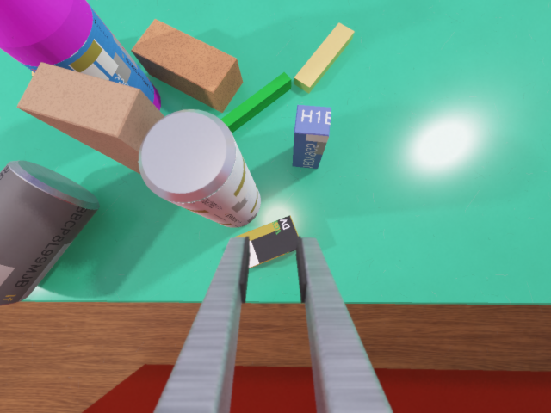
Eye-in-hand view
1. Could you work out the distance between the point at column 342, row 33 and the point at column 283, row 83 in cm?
About 9.1 cm.
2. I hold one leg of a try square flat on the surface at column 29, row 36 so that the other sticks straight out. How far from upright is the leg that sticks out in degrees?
About 58 degrees.
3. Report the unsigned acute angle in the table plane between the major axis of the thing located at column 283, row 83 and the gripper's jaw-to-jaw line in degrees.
About 39 degrees.
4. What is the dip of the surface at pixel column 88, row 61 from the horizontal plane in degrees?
About 90 degrees.
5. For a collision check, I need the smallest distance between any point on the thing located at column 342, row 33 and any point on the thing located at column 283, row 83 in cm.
About 0.6 cm.
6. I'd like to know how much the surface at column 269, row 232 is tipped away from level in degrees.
About 0 degrees.
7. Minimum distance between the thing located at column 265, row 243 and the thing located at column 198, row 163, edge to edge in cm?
About 0.9 cm.
